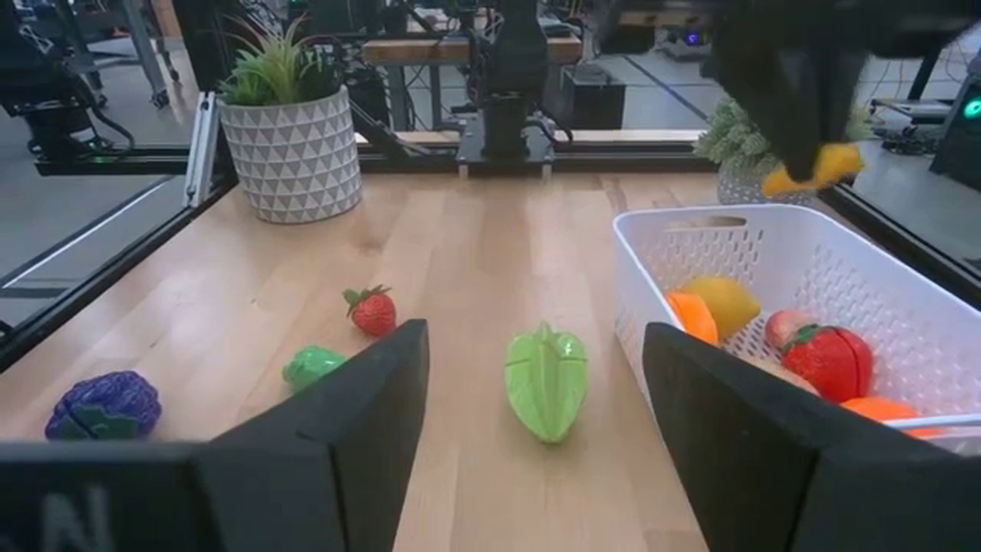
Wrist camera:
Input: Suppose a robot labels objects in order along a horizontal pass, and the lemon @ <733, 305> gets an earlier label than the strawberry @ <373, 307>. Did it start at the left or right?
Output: right
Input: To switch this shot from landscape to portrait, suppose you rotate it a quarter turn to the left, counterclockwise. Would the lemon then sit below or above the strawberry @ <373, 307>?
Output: above
